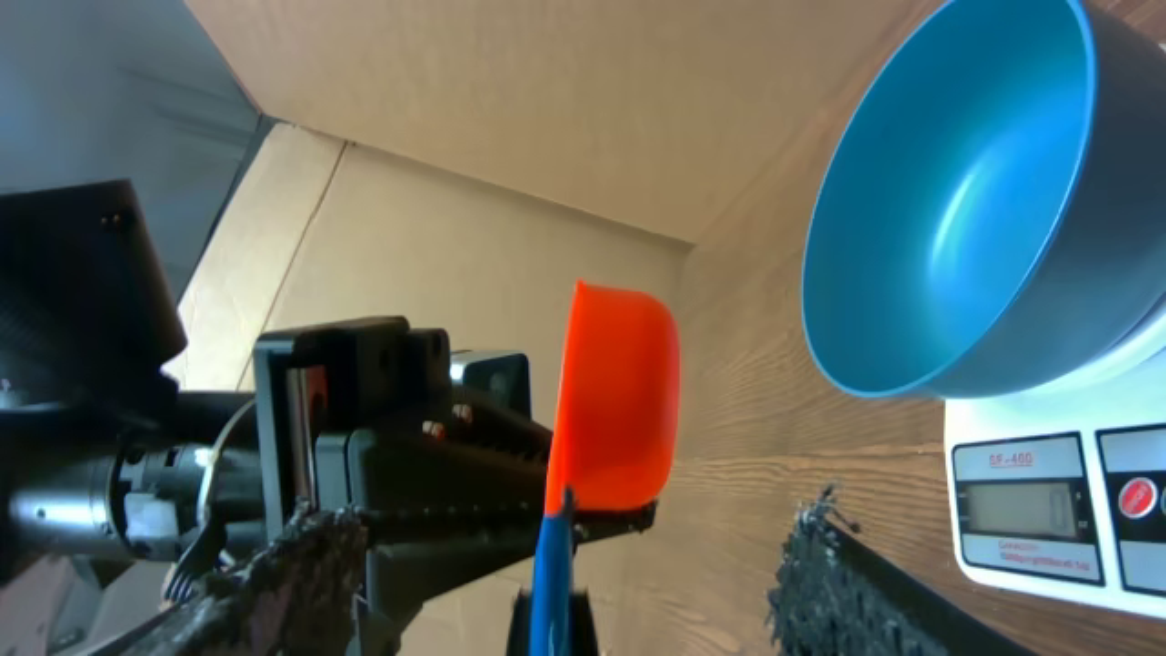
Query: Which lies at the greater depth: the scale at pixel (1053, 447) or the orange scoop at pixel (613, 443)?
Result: the scale
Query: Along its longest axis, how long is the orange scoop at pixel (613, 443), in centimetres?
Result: roughly 4.9 centimetres
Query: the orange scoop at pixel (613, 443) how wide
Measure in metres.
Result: roughly 0.026 metres
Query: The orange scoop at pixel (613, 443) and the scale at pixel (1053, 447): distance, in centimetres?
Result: roughly 22.5 centimetres
